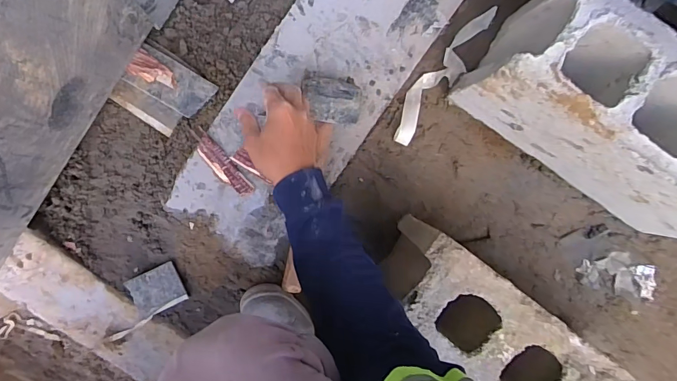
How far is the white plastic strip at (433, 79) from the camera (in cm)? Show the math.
Edges: (497, 7), (393, 136)
Physical size ~ 26.7 cm
Size in pixels = sqrt((497 - 393)**2 + (136 - 7)**2) = 166 px
Focal length ~ 400 px
Distance from the camera = focal length * physical size / size in pixels = 400 * 26.7 / 166 = 64.3 cm
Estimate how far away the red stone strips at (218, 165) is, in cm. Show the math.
Edges: (191, 128), (248, 194)
Physical size ~ 14.2 cm
Size in pixels = sqrt((248 - 191)**2 + (194 - 128)**2) = 87 px
Distance from the camera = focal length * physical size / size in pixels = 400 * 14.2 / 87 = 65.3 cm
